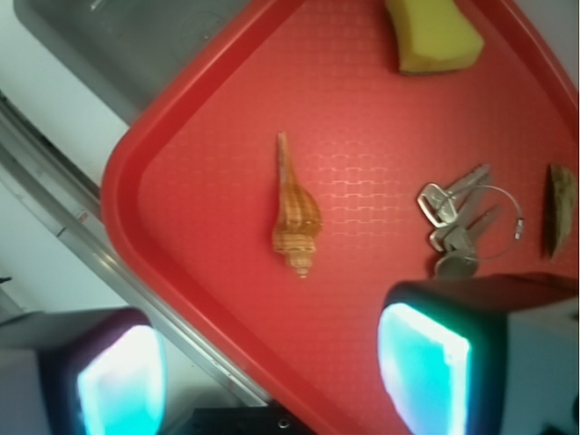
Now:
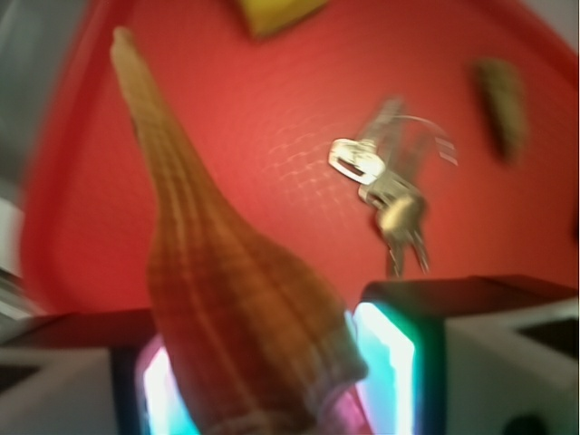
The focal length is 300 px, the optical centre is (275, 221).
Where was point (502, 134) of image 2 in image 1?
[554, 231]
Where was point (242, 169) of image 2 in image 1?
[342, 175]
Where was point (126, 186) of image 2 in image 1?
[235, 150]
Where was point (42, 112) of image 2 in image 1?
[179, 51]
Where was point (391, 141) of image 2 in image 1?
[470, 202]
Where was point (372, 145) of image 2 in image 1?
[454, 198]
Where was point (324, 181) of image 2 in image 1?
[405, 213]
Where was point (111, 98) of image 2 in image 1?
[253, 68]
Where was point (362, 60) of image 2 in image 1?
[471, 126]
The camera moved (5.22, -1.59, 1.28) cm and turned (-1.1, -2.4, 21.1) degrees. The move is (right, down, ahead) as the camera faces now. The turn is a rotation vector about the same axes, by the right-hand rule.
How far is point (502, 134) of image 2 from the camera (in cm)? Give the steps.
Match in image 1: (554, 231)
Lens distortion: too large to triangulate
Depth by eye ≈ 15.8 cm
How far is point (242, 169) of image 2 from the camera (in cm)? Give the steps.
Match in image 1: (342, 175)
Lens distortion: small
Without the rotation = (342, 175) rotated by (1.1, 2.4, -21.1) degrees = (333, 145)
Shift in x = 333 - 242 = 91 px
Pixels from centre = 333 - 275 = 58 px
Depth = (focal length × move right - pixels from centre × move ahead) / shift = (300 × 5.22 - 58 × 1.28) / 91 = (1566 - 74.24) / 91 = 1491.76 / 91 = 16.4 cm
